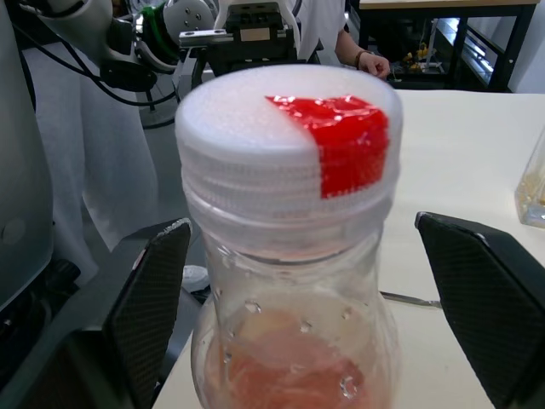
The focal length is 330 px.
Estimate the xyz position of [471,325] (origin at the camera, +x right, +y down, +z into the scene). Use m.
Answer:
(0.043, 0.027, 0.072)

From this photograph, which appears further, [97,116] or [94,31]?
[97,116]

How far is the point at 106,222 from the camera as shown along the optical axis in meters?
0.845

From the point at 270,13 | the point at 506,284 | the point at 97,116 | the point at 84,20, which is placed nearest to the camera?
the point at 506,284

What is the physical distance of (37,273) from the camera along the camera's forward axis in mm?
297

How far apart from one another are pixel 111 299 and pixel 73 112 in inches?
27.65

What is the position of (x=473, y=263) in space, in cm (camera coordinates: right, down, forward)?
(4.5, 1.4, 7.5)

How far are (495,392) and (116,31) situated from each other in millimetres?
416

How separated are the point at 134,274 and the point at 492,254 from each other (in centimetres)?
7.3

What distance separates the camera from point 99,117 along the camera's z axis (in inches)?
27.05

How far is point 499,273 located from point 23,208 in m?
0.301

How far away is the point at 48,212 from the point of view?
286 mm

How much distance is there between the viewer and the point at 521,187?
321mm

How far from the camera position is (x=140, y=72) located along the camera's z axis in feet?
1.212

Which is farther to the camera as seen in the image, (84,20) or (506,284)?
(84,20)

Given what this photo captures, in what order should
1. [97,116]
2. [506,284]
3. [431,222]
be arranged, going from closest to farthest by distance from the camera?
1. [506,284]
2. [431,222]
3. [97,116]

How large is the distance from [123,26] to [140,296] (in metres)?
0.373

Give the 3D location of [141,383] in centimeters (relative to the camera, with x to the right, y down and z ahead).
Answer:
(-2.6, 3.7, 6.6)

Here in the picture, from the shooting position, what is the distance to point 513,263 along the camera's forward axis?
0.218 feet

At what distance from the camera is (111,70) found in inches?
14.63

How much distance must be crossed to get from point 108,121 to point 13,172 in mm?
518

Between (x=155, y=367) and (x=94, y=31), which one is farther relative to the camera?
(x=94, y=31)

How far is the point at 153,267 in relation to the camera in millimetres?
71
